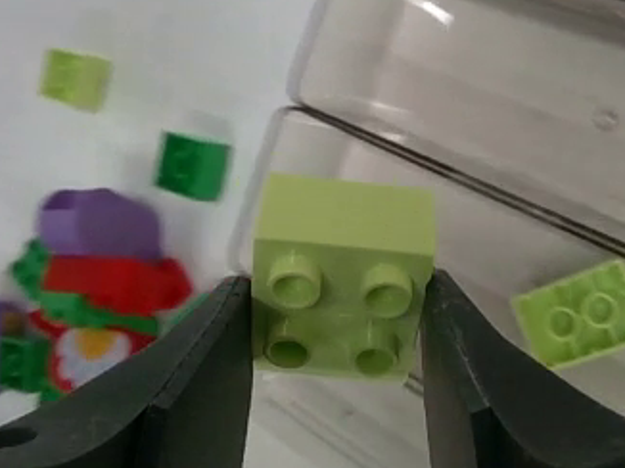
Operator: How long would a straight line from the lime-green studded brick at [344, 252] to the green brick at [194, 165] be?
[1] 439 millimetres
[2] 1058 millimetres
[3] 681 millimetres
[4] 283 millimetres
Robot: 4
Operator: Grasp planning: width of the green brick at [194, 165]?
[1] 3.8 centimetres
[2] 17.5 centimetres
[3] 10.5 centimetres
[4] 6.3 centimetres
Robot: 1
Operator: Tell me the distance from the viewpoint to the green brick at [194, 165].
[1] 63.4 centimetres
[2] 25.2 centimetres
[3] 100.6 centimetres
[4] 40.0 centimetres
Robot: 4
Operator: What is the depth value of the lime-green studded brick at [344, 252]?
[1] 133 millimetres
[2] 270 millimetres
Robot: 1
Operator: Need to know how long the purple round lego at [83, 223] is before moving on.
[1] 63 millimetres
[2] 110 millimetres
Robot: 1
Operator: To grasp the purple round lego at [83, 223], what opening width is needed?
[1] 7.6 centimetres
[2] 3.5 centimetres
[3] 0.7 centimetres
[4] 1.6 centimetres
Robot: 2
